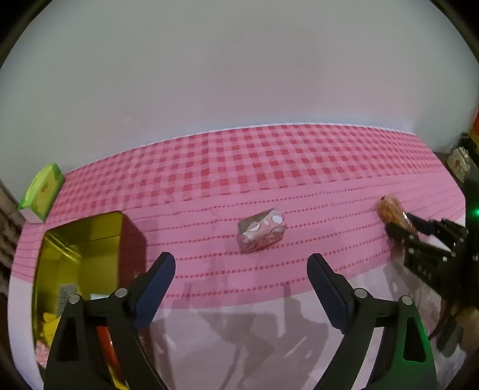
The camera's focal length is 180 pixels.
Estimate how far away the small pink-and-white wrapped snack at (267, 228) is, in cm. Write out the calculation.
True size ≈ 4.9 cm
Edge pixels: (236, 240), (285, 222)
Size in pixels = √((285 − 236)² + (240 − 222)²) = 52 px
Distance from the camera = focal length × true size ÷ size in pixels = 180 × 4.9 ÷ 52 = 17.0 cm
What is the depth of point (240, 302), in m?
0.153
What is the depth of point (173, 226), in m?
0.208
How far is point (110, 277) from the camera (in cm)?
14.8
